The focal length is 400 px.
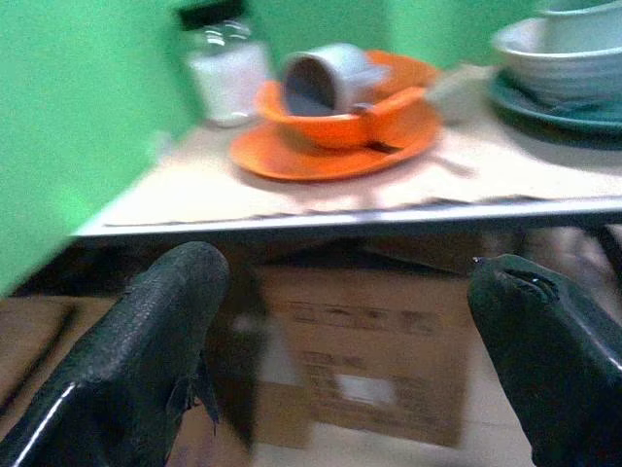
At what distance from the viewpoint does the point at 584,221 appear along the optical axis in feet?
0.880

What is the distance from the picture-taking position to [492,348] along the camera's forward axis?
3.46 inches

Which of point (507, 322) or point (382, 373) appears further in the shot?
point (382, 373)

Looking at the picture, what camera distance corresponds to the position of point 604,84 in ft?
1.060

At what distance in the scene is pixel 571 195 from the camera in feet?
0.909

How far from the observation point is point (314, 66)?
1.225ft

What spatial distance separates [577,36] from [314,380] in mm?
686

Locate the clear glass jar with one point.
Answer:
[229, 62]

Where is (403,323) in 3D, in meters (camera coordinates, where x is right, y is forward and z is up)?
(0.132, 0.581, -0.133)

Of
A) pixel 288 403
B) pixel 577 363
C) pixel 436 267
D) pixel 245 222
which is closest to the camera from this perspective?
pixel 577 363

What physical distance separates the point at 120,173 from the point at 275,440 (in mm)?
663

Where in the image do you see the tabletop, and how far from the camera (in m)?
[291, 188], 0.370 m

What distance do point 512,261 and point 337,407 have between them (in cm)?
82.0

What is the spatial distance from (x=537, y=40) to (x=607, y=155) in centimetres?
13.1

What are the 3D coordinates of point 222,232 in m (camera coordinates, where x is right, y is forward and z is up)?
(-0.080, 0.343, 0.001)

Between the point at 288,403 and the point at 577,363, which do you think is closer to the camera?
the point at 577,363

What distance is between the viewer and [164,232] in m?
0.359

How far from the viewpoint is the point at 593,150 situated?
1.030 ft

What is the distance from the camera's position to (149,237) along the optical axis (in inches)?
14.43
